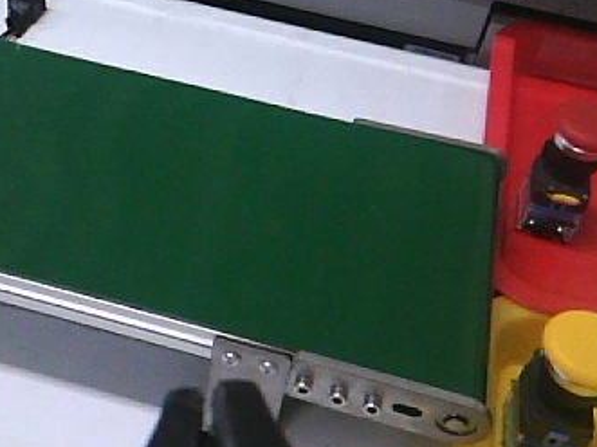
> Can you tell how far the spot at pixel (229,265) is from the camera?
39 centimetres
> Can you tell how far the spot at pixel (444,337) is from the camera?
38 centimetres
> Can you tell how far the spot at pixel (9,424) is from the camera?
39 centimetres
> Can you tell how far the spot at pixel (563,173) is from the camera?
49 centimetres
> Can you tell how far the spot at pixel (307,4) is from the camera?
63 centimetres
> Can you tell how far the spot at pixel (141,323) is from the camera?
37 centimetres
